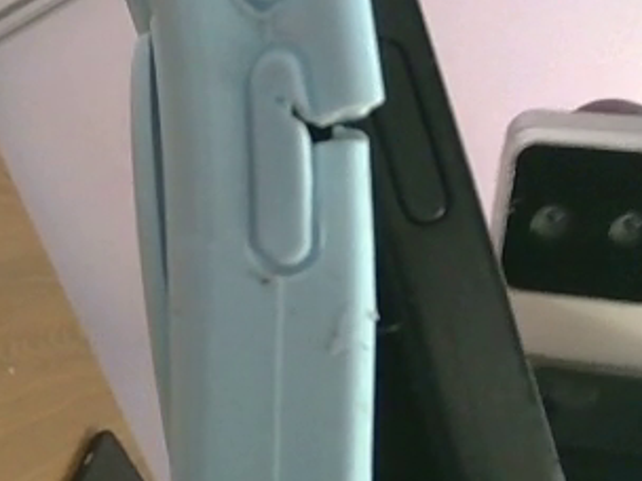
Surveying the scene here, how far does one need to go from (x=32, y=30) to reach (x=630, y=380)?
75.5 centimetres

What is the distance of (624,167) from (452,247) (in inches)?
5.51

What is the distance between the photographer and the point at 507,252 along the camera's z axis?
210 mm

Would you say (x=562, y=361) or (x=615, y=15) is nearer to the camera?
(x=562, y=361)

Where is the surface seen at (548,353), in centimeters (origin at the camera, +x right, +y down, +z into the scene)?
(5.9, 2.9, 22.1)

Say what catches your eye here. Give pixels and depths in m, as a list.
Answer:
- case [265,378]: 0.056 m
- black phone [455,441]: 0.070 m

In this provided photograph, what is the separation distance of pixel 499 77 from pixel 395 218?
2.445 ft

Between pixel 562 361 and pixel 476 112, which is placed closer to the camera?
pixel 562 361

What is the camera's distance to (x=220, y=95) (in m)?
0.057

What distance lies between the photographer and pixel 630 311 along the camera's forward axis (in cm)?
21.3

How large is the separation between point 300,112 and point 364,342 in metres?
0.017

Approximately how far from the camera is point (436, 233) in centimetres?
7.1

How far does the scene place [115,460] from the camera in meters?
0.661

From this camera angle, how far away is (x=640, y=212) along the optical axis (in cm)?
20.1

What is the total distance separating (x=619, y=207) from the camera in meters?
0.202

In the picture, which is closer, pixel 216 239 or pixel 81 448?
pixel 216 239

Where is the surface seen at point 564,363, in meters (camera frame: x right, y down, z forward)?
(0.061, 0.031, 0.213)

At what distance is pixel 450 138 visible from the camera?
7.2cm
